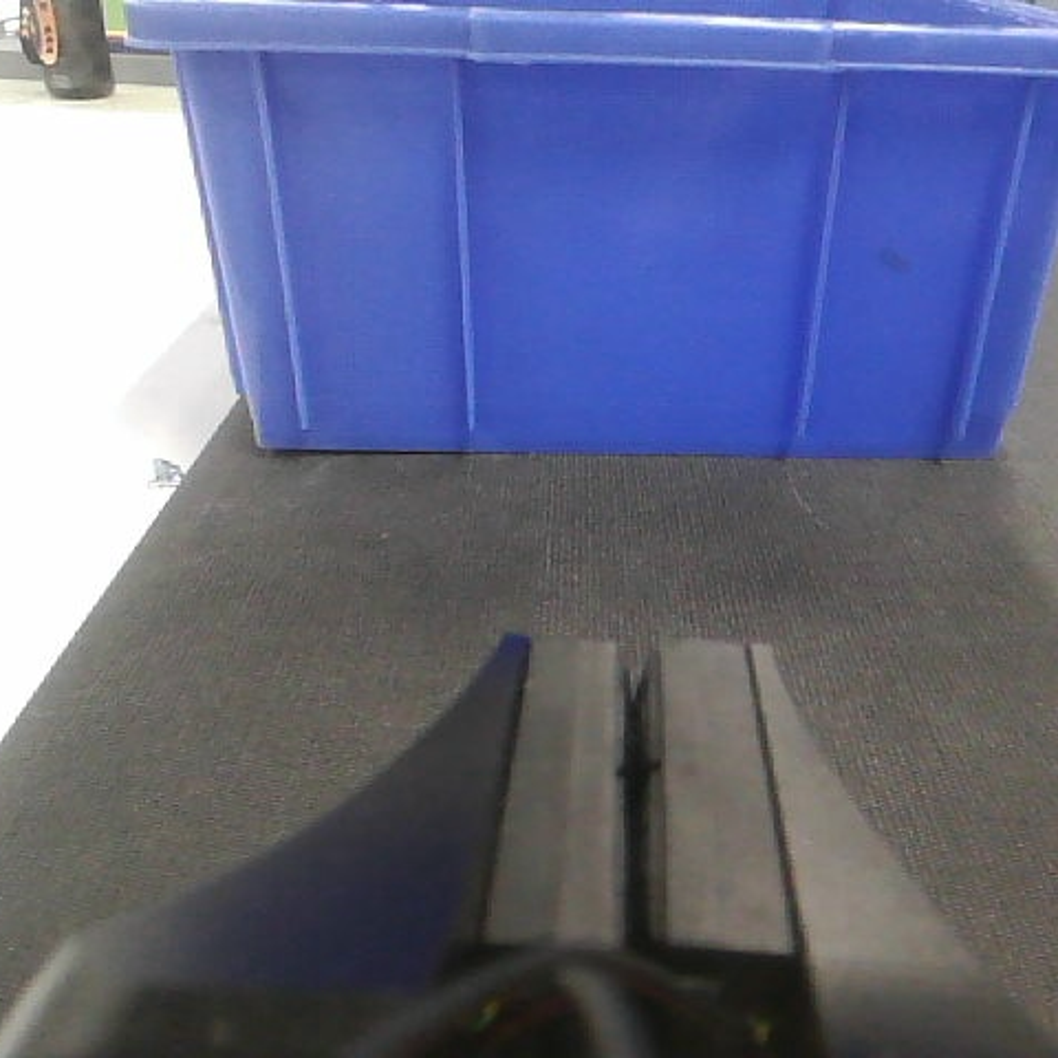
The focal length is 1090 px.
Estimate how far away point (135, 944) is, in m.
0.063
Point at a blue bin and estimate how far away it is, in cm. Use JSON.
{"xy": [565, 225], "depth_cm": 39.9}
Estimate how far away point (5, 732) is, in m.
0.296
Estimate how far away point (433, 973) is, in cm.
6.8
